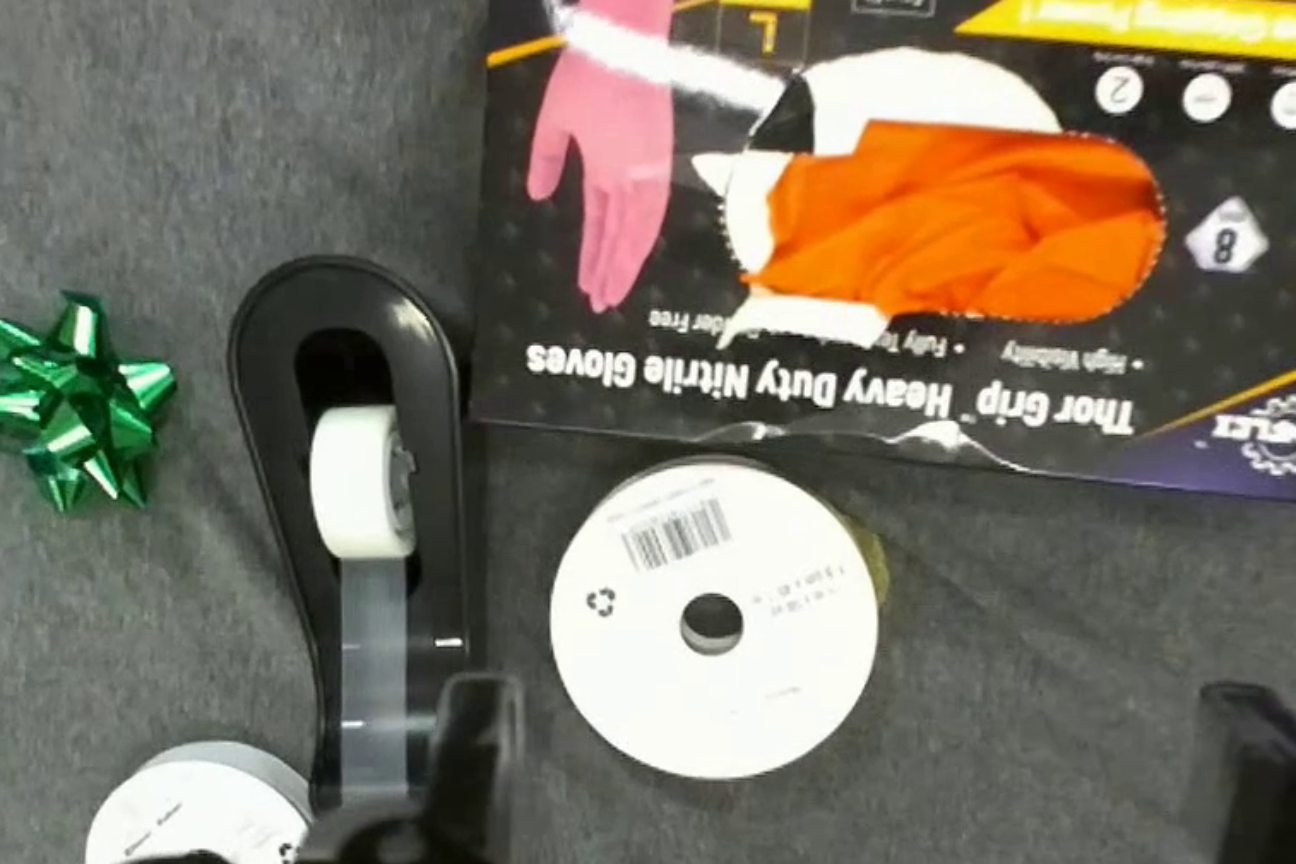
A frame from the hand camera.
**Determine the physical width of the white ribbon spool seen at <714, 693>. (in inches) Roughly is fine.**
4 in

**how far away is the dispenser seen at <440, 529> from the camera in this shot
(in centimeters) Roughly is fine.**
35 cm

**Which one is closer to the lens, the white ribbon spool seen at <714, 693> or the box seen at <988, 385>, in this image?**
the box

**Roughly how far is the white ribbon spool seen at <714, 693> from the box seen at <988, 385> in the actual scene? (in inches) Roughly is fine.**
5 in

